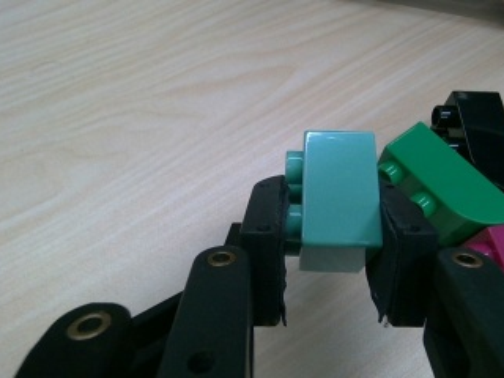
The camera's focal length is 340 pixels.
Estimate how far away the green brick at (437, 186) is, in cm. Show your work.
Actual size ≈ 4.1 cm
Endpoints: (389, 145), (482, 226)
Size in the image = sqrt((482 - 389)^2 + (226 - 145)^2) = 123 px
Depth = focal length * actual size / size in the image = 340 * 4.1 / 123 = 11.3 cm
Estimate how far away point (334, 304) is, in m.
0.130
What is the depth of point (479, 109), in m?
0.134
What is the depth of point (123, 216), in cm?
14.4
